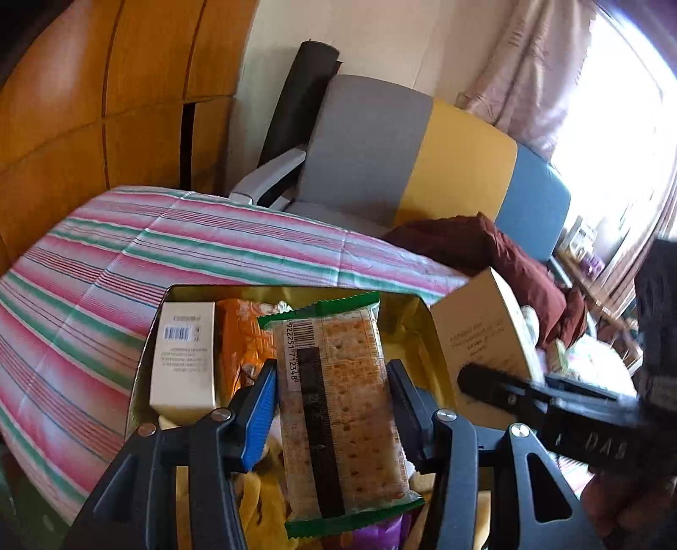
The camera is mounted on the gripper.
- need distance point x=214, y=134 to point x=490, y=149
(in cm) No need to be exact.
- 111 cm
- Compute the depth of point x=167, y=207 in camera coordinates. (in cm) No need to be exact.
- 38 cm
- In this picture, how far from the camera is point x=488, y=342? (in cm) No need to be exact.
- 12 cm
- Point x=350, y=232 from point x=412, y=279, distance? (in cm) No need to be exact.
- 14 cm
